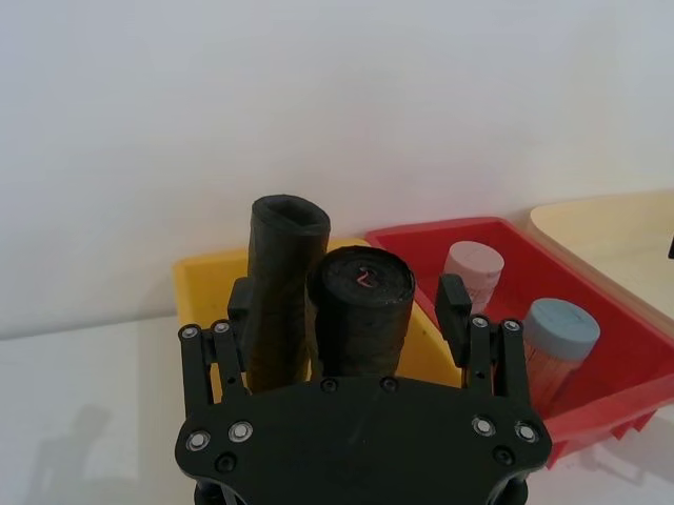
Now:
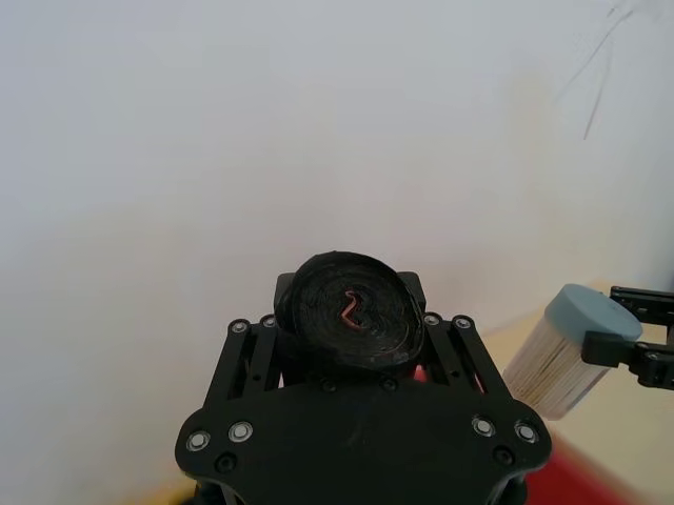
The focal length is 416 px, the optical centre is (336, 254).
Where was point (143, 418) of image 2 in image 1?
[239, 172]
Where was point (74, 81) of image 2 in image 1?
out of view
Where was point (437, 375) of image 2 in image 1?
on the gripper
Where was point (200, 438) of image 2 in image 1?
on the gripper
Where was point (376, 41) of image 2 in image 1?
out of view
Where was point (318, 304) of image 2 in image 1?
moved
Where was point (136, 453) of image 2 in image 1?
[228, 205]
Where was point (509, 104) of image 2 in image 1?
out of view
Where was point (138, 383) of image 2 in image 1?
[239, 136]
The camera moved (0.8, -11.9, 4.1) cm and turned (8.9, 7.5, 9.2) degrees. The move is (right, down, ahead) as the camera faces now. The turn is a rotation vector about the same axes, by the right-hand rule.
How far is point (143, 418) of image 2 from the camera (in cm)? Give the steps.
Match in image 1: (239, 172)
Lens distortion: small
Corrected for the turn = (239, 172) rotated by (-8.9, -7.5, -9.2) degrees = (174, 257)
Shift in y = 257 - 418 = -161 px
Pixels from centre = 257 - 254 = 3 px
Depth = (focal length × move down - pixels from centre × move ahead) / shift = (416 × (-11.9) - 3 × 4.1) / (-161) = (-4950.4 - 12.3) / (-161) = -4962.7 / (-161) = 30.8 cm
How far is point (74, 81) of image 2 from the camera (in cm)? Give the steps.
Match in image 1: out of view, so can't triangulate
Depth ≈ 22.1 cm
